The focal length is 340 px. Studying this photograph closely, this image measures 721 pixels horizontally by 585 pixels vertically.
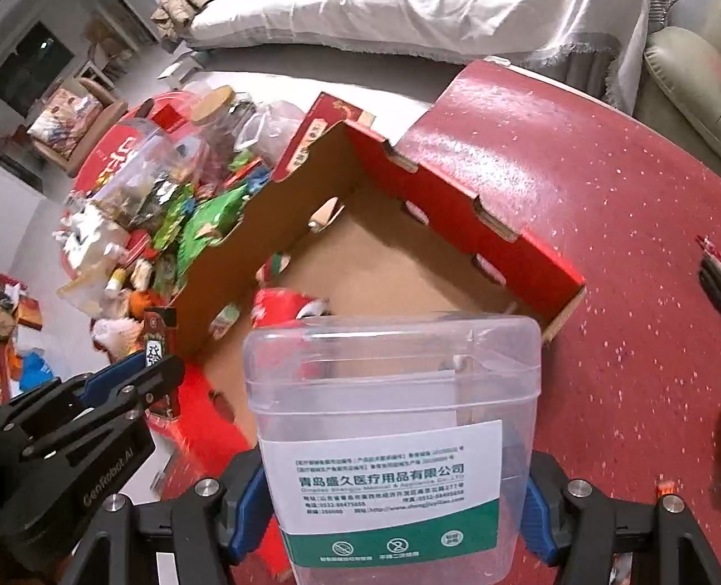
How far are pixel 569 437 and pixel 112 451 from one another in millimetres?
295

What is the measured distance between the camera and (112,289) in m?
0.606

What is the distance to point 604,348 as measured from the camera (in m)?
0.234

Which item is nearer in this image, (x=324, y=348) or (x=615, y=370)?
(x=324, y=348)

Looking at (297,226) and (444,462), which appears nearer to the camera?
(444,462)

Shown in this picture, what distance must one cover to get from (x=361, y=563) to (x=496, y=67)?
532mm

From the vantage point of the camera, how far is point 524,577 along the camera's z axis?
186mm

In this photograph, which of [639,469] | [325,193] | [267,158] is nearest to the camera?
[639,469]

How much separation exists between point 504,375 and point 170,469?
0.394 metres

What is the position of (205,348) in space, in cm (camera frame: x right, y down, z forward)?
(-17.1, 5.8, 34.6)

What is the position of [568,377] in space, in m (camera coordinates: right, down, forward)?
(0.169, 0.067, 0.237)

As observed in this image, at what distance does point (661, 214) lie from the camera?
251 millimetres

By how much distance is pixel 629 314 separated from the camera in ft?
0.775

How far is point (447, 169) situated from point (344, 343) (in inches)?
12.38

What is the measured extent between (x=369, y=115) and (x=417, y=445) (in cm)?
68.4

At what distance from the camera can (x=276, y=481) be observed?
0.235 feet

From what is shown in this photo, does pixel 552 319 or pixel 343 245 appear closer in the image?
pixel 552 319

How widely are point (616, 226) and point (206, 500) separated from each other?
36.8 cm

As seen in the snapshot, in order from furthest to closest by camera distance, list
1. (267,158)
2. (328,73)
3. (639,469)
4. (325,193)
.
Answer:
(328,73), (267,158), (325,193), (639,469)

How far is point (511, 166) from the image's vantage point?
1.045ft

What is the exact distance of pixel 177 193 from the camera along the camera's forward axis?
55.1 cm

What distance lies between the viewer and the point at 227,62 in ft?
5.778

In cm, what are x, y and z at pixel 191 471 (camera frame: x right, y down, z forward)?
(-18.9, 18.7, 30.4)
